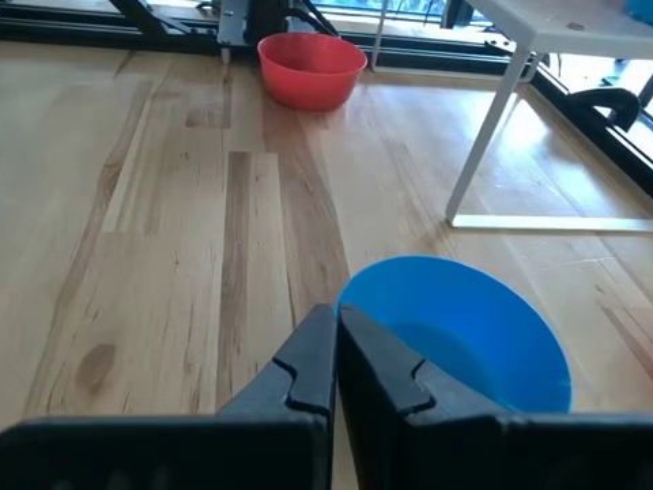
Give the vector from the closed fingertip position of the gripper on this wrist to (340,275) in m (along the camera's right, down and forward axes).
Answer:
(0.006, 0.002, 0.206)

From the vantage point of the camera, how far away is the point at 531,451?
38 millimetres

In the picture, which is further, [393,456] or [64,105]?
[64,105]

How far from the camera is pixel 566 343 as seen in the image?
0.301 metres

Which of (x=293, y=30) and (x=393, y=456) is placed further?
(x=293, y=30)

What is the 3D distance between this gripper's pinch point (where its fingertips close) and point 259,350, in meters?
0.164

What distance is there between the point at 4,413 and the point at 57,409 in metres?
0.025

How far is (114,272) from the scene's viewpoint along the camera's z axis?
0.287m

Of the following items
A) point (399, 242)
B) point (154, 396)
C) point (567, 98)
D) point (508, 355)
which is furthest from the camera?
point (567, 98)

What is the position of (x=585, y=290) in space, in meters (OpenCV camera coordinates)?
(0.189, 0.033, 0.341)

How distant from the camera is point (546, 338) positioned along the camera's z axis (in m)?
0.242

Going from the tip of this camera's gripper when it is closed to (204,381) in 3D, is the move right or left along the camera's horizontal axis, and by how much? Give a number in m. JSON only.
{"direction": "left", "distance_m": 0.070}

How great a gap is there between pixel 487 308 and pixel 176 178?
256mm

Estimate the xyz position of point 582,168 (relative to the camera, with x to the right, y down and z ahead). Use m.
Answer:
(0.261, -0.078, 0.477)

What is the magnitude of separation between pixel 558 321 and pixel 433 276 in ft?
0.347

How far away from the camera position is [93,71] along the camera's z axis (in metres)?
0.488

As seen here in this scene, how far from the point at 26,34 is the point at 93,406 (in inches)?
19.88

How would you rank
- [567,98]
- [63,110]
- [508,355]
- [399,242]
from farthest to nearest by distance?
[567,98] → [63,110] → [399,242] → [508,355]

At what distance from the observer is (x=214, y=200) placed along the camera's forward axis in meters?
0.356

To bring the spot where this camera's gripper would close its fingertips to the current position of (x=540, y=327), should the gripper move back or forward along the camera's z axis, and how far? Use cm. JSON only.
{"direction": "forward", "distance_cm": 13.8}

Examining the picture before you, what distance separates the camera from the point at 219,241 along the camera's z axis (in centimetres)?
32.2

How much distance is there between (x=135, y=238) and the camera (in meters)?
0.312

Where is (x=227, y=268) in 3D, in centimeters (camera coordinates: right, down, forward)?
(-6.8, 1.6, 30.5)

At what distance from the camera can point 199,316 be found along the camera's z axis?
0.273m

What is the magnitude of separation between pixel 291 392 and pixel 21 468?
3.6 cm

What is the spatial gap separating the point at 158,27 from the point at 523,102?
0.456m

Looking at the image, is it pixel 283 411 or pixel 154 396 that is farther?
pixel 154 396
